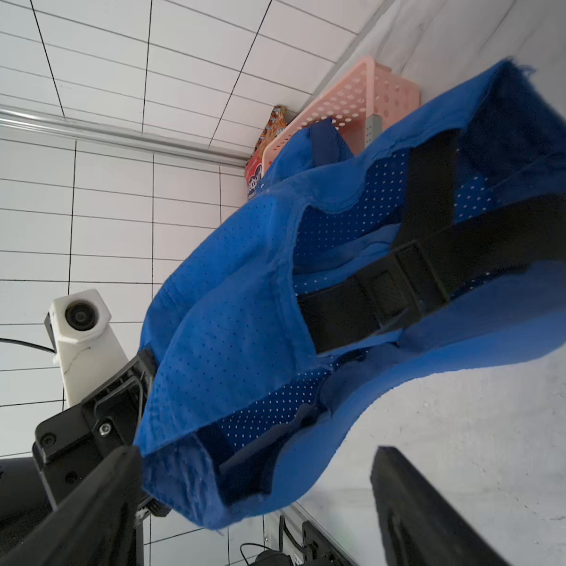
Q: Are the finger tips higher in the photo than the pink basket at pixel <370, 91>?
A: no
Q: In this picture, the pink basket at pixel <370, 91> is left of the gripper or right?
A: right
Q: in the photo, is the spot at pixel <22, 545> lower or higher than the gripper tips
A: lower
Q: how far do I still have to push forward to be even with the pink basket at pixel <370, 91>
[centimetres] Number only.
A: 31.6
